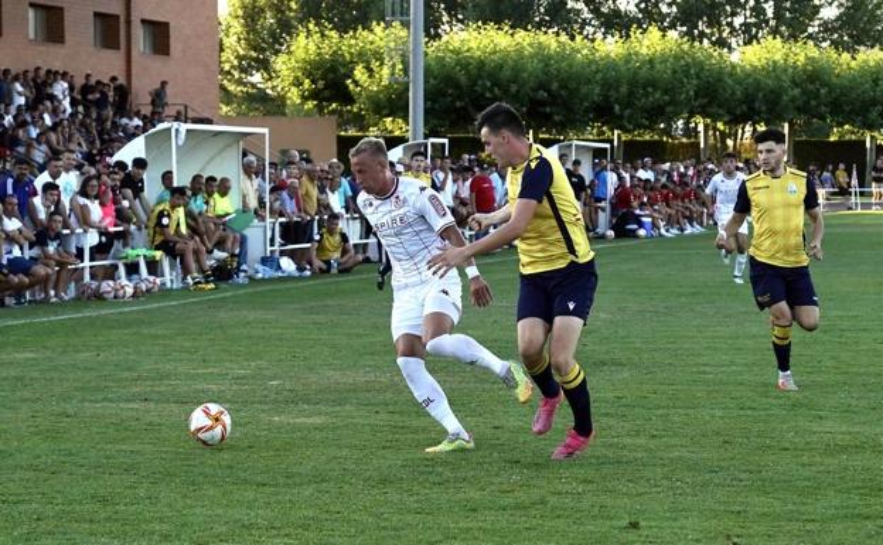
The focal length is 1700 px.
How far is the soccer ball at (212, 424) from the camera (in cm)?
1003.1
